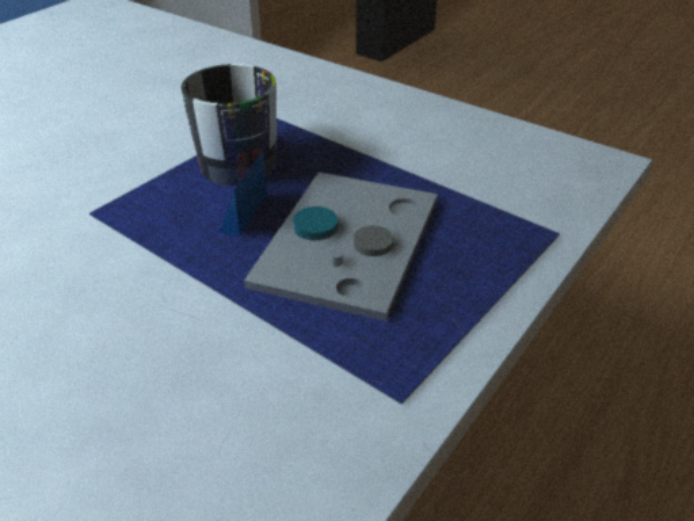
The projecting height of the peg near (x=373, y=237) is 0.008m.
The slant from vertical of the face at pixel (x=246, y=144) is 4 degrees.
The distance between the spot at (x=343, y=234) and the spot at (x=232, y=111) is 0.163m.
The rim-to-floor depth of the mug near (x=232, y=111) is 0.094m.
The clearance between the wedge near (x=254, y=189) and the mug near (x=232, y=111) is 0.012m.
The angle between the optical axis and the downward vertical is 51 degrees.
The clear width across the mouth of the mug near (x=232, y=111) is 0.088m.
